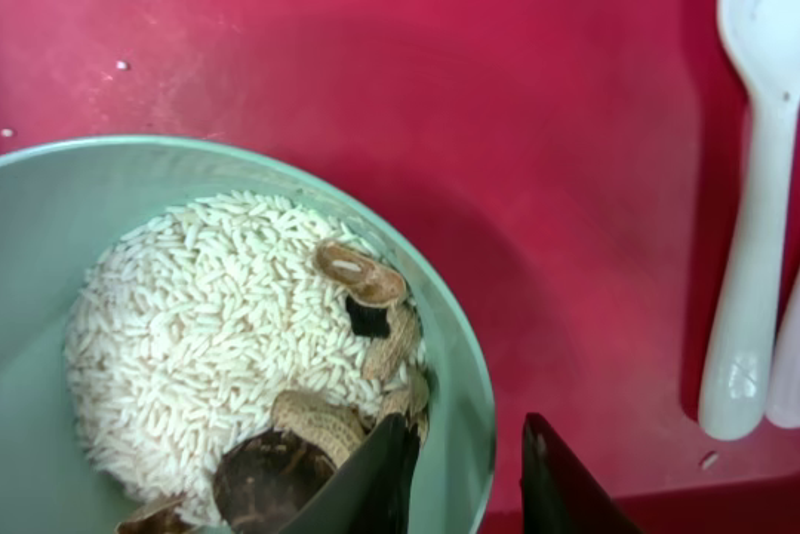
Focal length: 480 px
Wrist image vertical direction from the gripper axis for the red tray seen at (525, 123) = up
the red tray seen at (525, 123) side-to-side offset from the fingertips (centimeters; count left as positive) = -1.6
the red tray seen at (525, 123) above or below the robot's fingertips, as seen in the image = above
